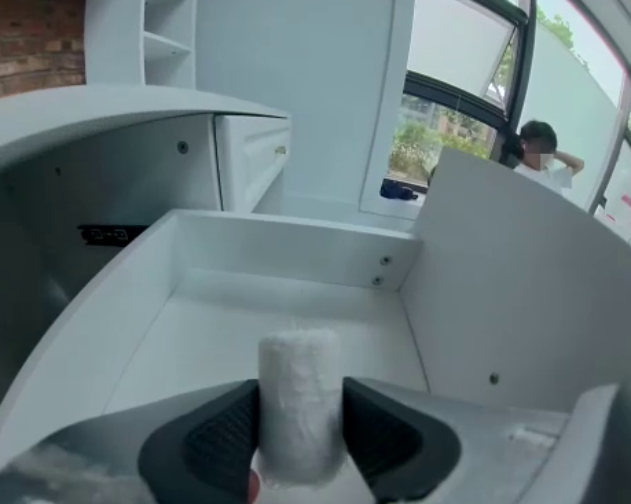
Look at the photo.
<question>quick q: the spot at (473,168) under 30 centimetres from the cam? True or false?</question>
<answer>true</answer>
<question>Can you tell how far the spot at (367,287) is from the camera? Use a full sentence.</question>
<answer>The spot at (367,287) is at a depth of 25.4 centimetres.</answer>
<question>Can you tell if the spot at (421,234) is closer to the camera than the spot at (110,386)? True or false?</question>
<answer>false</answer>
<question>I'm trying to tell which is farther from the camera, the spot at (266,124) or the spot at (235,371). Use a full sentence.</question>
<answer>Of the spot at (266,124) and the spot at (235,371), the camera is farther from the spot at (266,124).</answer>
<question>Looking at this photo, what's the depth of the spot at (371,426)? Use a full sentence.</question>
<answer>The distance from the camera to the spot at (371,426) is 7.1 centimetres.</answer>
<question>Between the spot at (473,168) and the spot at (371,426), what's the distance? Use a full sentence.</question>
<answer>Measured point to point, the spot at (473,168) and the spot at (371,426) are 19.5 centimetres apart.</answer>
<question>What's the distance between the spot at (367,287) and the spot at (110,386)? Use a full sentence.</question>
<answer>Taking depth into account, the spot at (367,287) and the spot at (110,386) are 28.5 centimetres apart.</answer>
